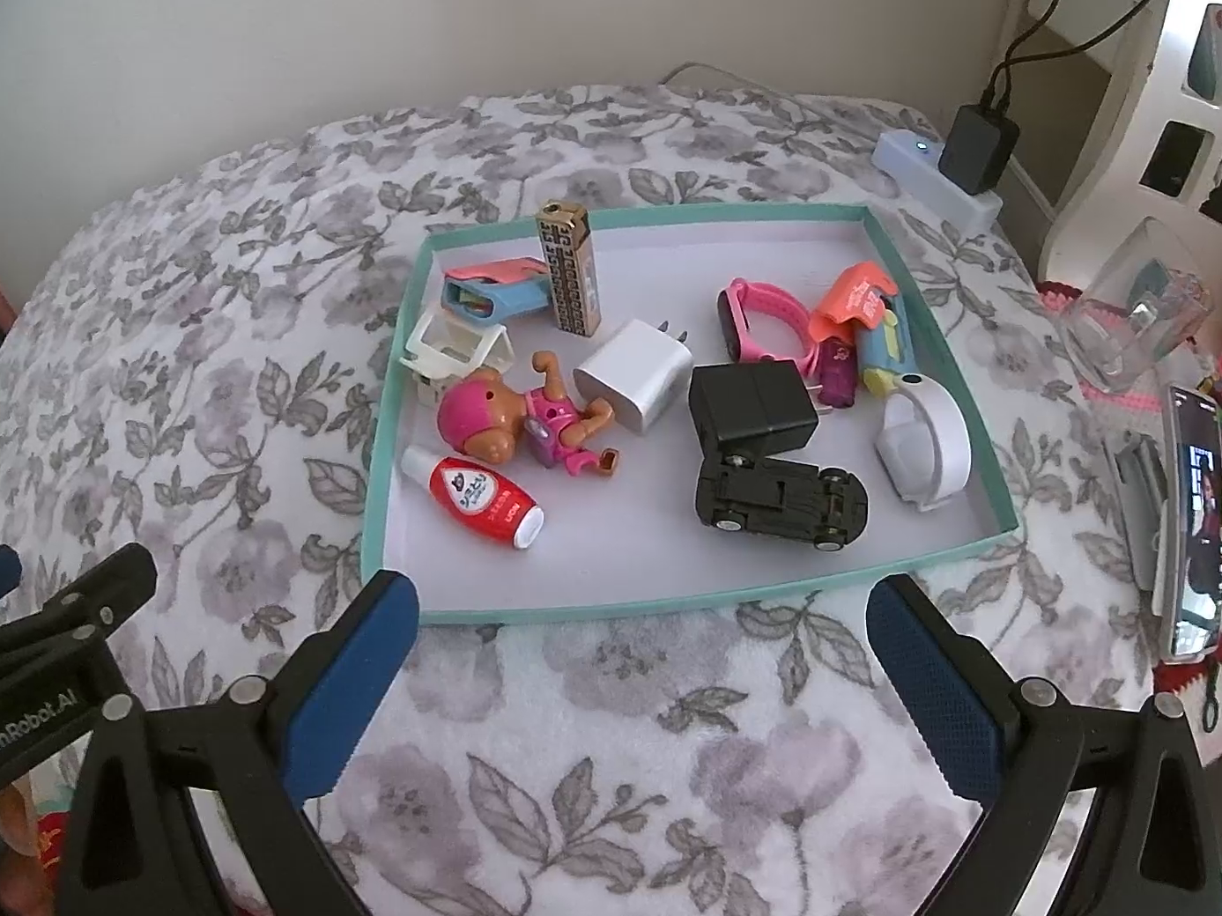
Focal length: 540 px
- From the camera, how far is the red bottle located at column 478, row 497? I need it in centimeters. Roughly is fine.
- Roughly 22 cm.
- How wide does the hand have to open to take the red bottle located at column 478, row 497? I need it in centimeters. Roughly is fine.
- Roughly 3 cm.
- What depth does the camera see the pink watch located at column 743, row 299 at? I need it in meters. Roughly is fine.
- Roughly 0.29 m.
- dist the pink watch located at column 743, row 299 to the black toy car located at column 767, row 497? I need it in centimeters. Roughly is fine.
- Roughly 12 cm.
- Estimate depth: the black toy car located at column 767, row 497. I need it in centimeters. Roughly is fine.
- Roughly 22 cm.
